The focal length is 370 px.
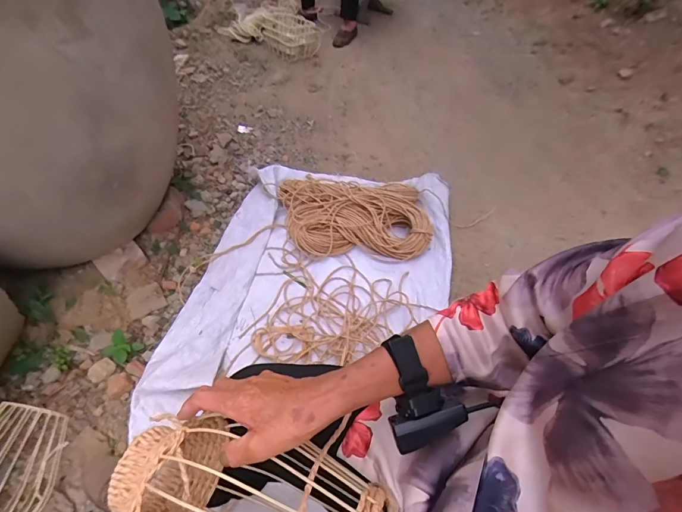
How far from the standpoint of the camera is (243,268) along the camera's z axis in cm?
113.0

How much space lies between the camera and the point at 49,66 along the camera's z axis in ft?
2.12

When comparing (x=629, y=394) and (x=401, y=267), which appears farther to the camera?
(x=401, y=267)

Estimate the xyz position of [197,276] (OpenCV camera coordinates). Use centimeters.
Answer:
(-43.3, 6.2, 111.8)

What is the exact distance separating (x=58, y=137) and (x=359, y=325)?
30.44 inches

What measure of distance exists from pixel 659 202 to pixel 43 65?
5.538 feet

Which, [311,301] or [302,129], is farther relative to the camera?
[302,129]

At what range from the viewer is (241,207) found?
4.147ft

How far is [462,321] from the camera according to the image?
1.159 feet

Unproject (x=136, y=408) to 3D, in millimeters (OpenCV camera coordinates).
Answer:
(-456, 341, 828)

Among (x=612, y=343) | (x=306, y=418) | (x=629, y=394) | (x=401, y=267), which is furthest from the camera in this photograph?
(x=401, y=267)

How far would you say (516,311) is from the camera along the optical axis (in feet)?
1.09

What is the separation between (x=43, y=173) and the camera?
2.393 feet

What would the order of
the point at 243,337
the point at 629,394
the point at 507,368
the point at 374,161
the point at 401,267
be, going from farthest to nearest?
the point at 374,161, the point at 401,267, the point at 243,337, the point at 507,368, the point at 629,394

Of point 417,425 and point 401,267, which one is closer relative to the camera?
point 417,425

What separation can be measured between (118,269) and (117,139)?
433 mm

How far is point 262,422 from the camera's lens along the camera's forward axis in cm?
32.3

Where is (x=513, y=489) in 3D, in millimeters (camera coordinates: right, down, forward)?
(122, 164, 262)

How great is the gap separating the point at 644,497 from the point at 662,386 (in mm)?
56

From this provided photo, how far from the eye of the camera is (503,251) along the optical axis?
47.18 inches

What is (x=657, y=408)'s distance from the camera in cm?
19.5

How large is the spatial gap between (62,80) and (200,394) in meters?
0.66

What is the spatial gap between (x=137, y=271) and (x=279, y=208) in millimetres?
479
